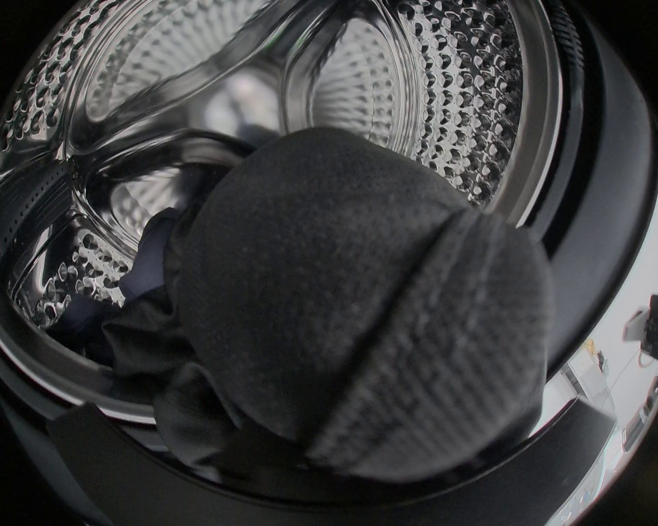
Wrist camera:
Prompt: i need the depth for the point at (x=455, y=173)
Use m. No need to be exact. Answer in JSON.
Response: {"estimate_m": 0.20}

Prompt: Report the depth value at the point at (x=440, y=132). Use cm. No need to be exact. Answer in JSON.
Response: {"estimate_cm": 20}

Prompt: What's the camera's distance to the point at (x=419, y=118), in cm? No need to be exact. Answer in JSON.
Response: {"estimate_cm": 21}

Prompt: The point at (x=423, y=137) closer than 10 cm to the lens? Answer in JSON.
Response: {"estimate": false}

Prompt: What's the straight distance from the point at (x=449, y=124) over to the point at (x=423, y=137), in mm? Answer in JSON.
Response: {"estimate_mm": 49}

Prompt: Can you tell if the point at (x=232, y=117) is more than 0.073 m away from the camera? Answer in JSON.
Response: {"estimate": true}

